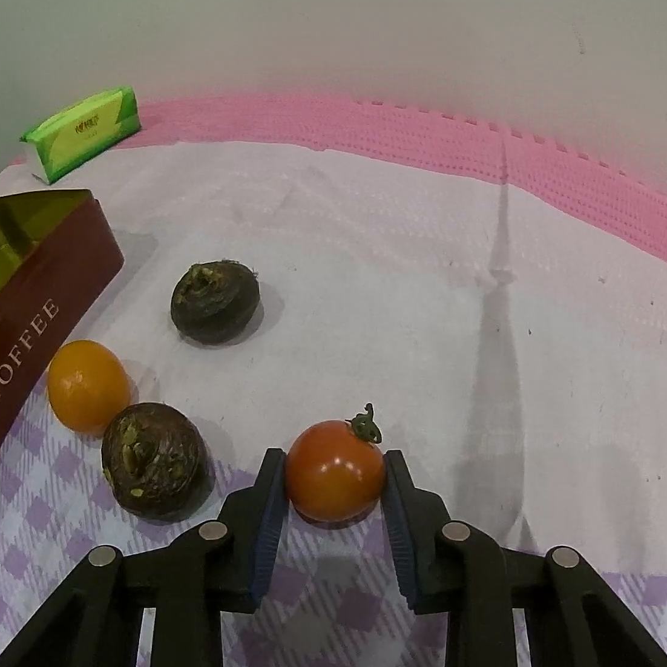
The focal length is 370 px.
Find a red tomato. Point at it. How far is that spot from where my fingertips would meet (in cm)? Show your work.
Where the fingertips would meet: at (335, 466), depth ≈ 12.9 cm
Red tomato: at (335, 463), depth ≈ 10.3 cm
Ahead = object depth − fingertip depth = 10.3 − 12.9 = -2.6 cm
Right of the fingertips ≈ 0.0 cm
Down from the fingertips ≈ -0.8 cm
Straight-line distance = √(ahead² + right² + down²) = √((-2.6)² + 0.0² + (-0.8)²) = 2.7 cm
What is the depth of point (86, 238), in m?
0.161
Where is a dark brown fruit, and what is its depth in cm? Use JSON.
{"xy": [154, 452], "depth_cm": 10.9}
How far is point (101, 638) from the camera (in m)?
0.043
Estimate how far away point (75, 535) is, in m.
0.110
